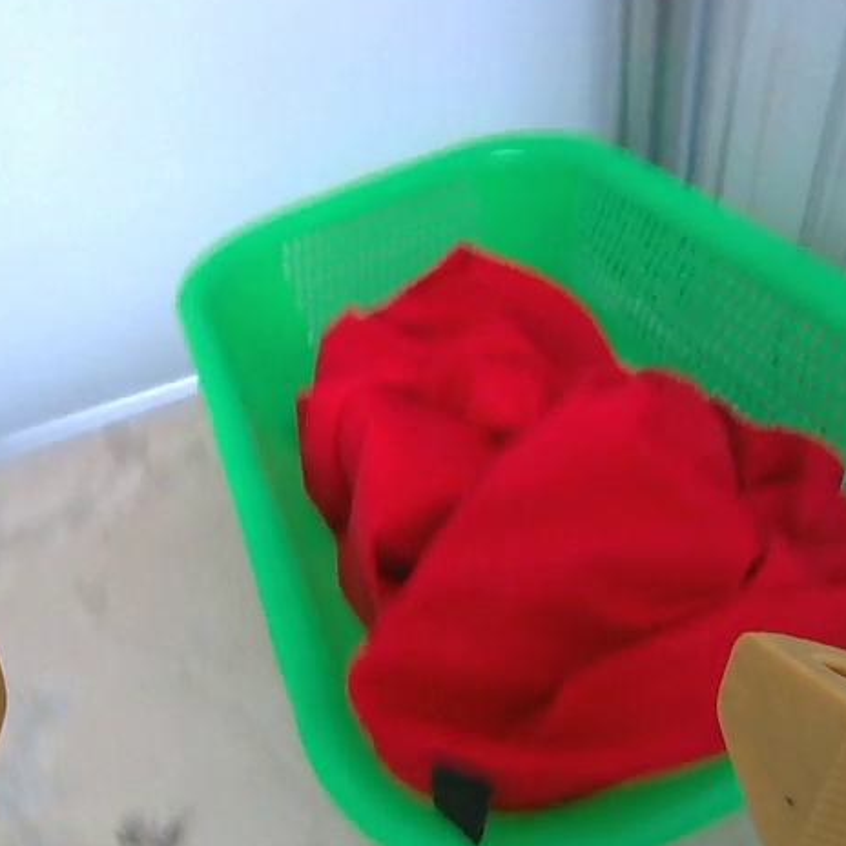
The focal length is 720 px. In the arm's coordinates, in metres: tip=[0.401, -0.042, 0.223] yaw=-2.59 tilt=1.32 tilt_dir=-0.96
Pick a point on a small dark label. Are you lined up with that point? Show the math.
Small dark label: pixel (460, 801)
Spot straight below the gripper: below the image
Error right in the image ≈ 0.003 m
Error up in the image ≈ 0.020 m
Image right, in the arm's axes = (cos(yaw), sin(yaw)) = (cos(-2.59), sin(-2.59)) = (-0.852, -0.524)
Image up, in the arm's axes = (-sin(yaw), cos(yaw)) = (0.524, -0.852)
Move = error right · image right + error up · image up = 0.003 · (-0.852, -0.524) + 0.020 · (0.524, -0.852) = (0.008, -0.019) m
New position = tip + move = (0.401, -0.042) + (0.008, -0.019) = (0.409, -0.061) m
Distance to move = √(0.008² + (-0.019)²) = 0.021 m
Lined up (within 0.02 m)? 0.021 ≥ 0.02, so no
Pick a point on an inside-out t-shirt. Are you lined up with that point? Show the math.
Inside-out t-shirt: pixel (578, 558)
Spot straight below the gripper: below the image
Error right in the image ≈ 0.043 m
Error up in the image ≈ 0.073 m
Image right, in the arm's axes = (cos(yaw), sin(yaw)) = (cos(-2.59), sin(-2.59)) = (-0.852, -0.524)
Image up, in the arm's axes = (-sin(yaw), cos(yaw)) = (0.524, -0.852)
Move = error right · image right + error up · image up = 0.043 · (-0.852, -0.524) + 0.073 · (0.524, -0.852) = (0.002, -0.085) m
New position = tip + move = (0.401, -0.042) + (0.002, -0.085) = (0.403, -0.127) m
Distance to move = √(0.002² + (-0.085)²) = 0.085 m
Lined up (within 0.02 m)? 0.085 ≥ 0.02, so no
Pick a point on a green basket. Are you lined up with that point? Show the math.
Green basket: pixel (236, 323)
Spot straight below the gripper: below the image
Error right in the image ≈ -0.103 m
Error up in the image ≈ 0.295 m
Image right, in the arm's axes = (cos(yaw), sin(yaw)) = (cos(-2.59), sin(-2.59)) = (-0.852, -0.524)
Image up, in the arm's axes = (-sin(yaw), cos(yaw)) = (0.524, -0.852)
Move = error right · image right + error up · image up = -0.103 · (-0.852, -0.524) + 0.295 · (0.524, -0.852) = (0.242, -0.197) m
New position = tip + move = (0.401, -0.042) + (0.242, -0.197) = (0.643, -0.239) m
Distance to move = √(0.242² + (-0.197)²) = 0.312 m
Lined up (within 0.02 m)? 0.312 ≥ 0.02, so no
